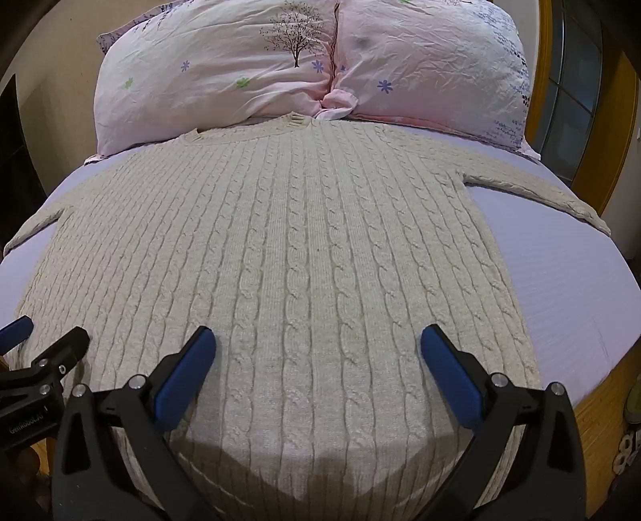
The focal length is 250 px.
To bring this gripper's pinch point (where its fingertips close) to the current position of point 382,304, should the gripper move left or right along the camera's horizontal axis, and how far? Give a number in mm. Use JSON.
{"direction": "right", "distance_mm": 33}

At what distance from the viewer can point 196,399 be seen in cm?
9.0

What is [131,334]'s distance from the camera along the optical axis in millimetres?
108

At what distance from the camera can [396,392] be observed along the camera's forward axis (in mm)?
94

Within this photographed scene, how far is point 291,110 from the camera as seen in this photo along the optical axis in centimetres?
33.0

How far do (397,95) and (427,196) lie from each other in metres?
0.239

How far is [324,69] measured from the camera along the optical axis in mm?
318

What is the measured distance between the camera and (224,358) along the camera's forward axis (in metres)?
0.105

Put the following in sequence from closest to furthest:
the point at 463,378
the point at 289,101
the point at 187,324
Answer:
the point at 463,378
the point at 187,324
the point at 289,101

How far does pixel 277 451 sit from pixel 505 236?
0.221 m

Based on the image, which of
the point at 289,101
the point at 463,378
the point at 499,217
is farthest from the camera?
the point at 289,101

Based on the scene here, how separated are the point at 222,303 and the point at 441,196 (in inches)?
7.72

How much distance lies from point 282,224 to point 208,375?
0.109 metres

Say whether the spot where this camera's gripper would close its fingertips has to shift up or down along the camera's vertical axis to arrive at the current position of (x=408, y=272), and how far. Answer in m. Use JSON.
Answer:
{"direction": "up", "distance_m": 0.031}

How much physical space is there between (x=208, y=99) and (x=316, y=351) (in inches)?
15.53

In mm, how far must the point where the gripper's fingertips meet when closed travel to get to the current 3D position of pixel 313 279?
28

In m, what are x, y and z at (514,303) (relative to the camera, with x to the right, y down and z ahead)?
(0.126, 0.027, 0.118)

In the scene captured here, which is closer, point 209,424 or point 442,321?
point 209,424

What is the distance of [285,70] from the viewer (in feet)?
0.973

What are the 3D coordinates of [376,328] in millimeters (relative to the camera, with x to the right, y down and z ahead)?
(29, 32, 116)

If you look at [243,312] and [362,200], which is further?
[362,200]

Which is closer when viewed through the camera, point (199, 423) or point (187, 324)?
point (199, 423)

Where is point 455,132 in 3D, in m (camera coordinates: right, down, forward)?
(0.244, -0.230, 0.341)

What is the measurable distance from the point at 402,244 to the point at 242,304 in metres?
0.105

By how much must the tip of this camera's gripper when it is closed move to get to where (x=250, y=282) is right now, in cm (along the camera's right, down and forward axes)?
(-3.9, -2.5, 0.6)

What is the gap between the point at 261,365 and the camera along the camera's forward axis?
0.341 ft

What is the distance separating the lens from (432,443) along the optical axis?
0.251 feet
